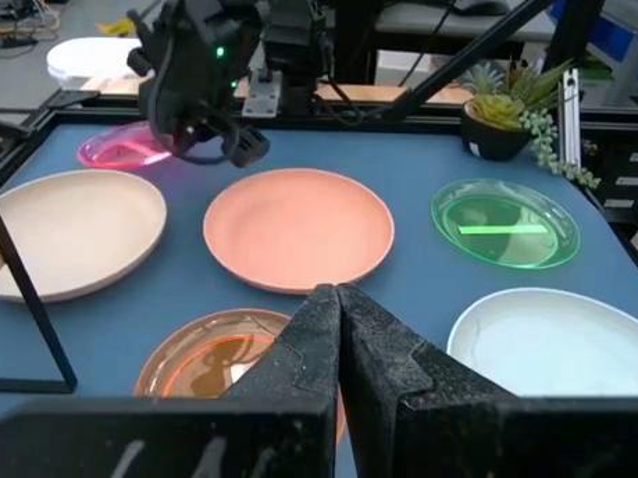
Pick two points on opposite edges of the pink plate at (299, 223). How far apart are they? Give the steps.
Physical size ≈ 19.2 cm
Edge pixels: (211, 251), (386, 207)
Size in pixels = √((386 - 211)² + (251 - 207)²) = 180 px
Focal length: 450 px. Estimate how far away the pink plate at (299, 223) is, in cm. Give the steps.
Depth = focal length × physical size / size in pixels = 450 × 19.2 / 180 = 48.0 cm
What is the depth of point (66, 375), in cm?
33.2
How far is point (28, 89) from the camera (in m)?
3.076
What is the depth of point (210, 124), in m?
0.480
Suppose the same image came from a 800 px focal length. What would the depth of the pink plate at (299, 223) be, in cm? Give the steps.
Depth = focal length × physical size / size in pixels = 800 × 19.2 / 180 = 85.3 cm
